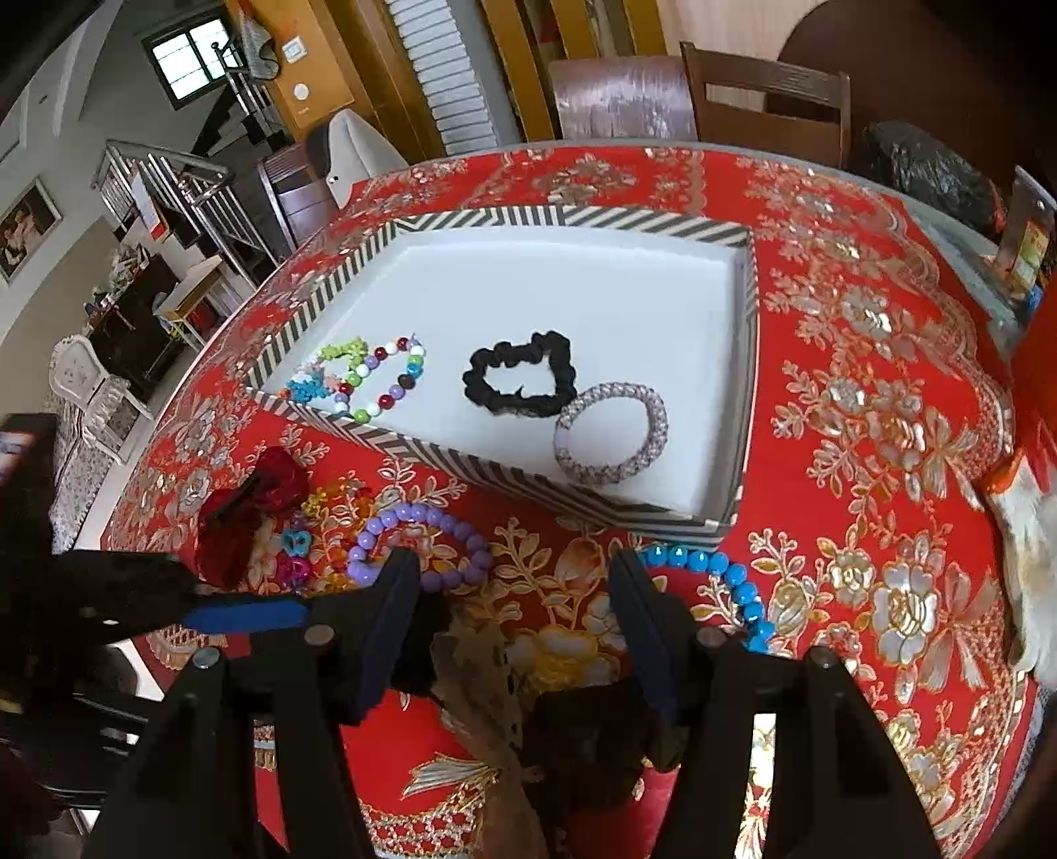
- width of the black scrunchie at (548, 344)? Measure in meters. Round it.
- 0.06 meters
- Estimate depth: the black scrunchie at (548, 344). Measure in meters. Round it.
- 0.23 meters
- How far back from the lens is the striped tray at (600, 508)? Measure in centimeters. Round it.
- 16 centimeters
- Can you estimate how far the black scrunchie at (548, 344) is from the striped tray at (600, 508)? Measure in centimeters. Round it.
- 11 centimeters
